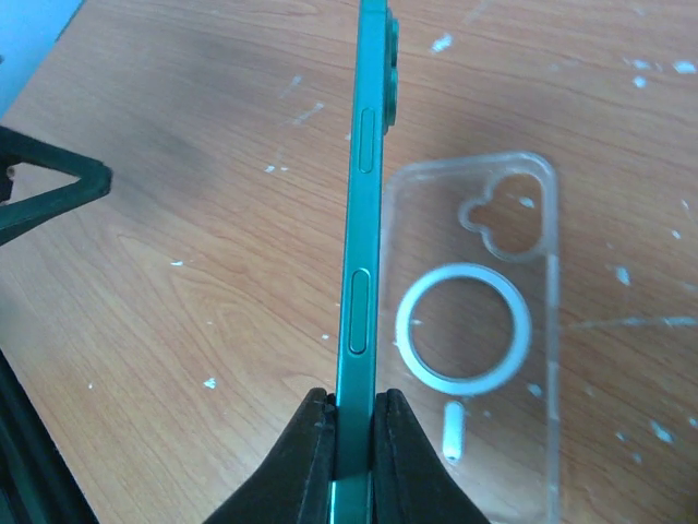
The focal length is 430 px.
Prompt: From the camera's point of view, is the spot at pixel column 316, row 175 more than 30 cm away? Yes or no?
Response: No

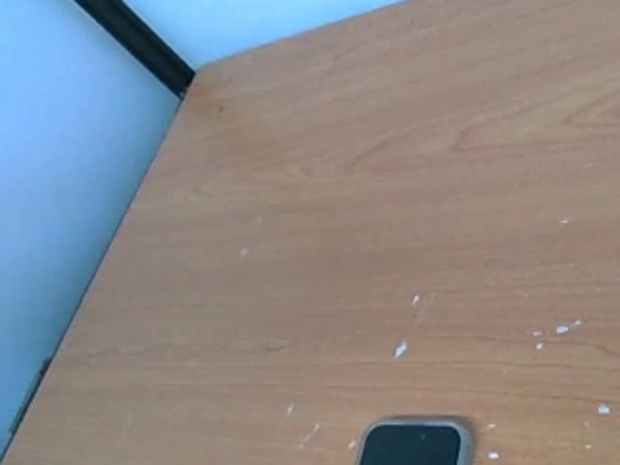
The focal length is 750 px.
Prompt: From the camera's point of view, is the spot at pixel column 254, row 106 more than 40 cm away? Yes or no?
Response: Yes

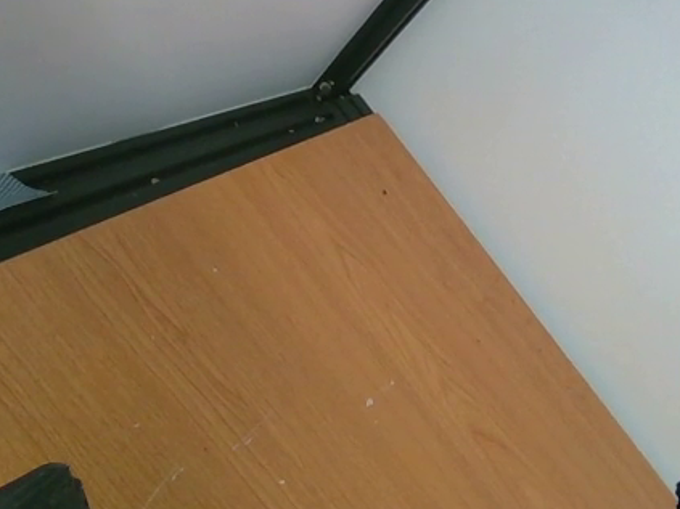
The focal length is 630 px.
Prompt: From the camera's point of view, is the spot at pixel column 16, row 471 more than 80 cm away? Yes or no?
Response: No

